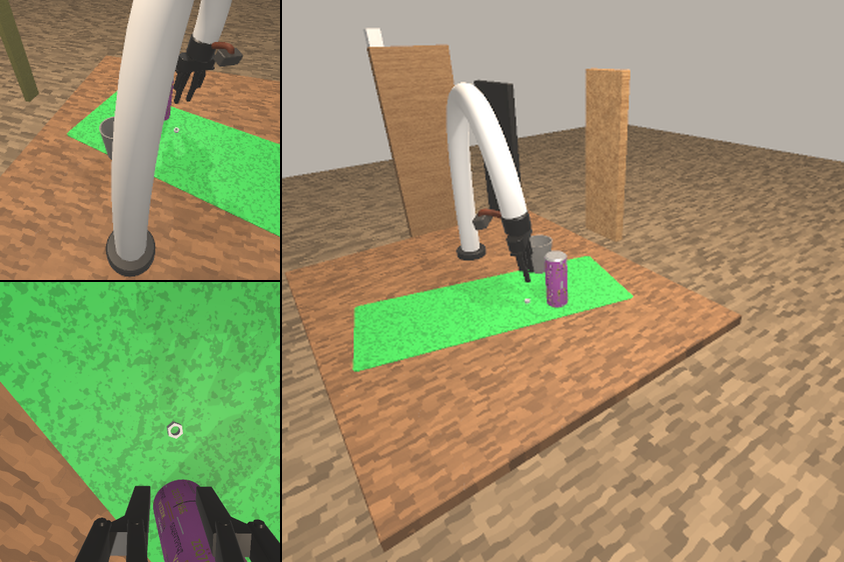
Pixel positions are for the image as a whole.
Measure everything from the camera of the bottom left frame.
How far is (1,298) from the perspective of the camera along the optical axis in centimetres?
20.1

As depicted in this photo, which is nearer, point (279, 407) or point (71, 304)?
point (71, 304)

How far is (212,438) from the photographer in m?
0.243

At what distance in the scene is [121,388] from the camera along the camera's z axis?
8.83 inches

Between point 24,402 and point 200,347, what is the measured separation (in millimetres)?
154

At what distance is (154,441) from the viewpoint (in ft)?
0.784

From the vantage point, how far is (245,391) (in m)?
0.233

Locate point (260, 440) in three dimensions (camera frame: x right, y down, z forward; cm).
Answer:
(11.6, 1.8, 24.7)

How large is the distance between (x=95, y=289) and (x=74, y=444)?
12.8cm

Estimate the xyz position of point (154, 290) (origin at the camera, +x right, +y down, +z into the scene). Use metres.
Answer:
(0.011, -0.104, 0.207)

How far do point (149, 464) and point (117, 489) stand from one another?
0.039 meters

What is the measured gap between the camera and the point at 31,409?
0.223m

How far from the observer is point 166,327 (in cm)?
21.5

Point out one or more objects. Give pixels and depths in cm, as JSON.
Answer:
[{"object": "can", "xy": [181, 523], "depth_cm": 18.8}, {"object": "nut", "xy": [177, 433], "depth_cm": 23.5}]

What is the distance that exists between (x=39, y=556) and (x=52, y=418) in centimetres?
14.1

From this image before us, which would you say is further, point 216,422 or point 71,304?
point 216,422

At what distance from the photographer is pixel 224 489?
25.8 centimetres
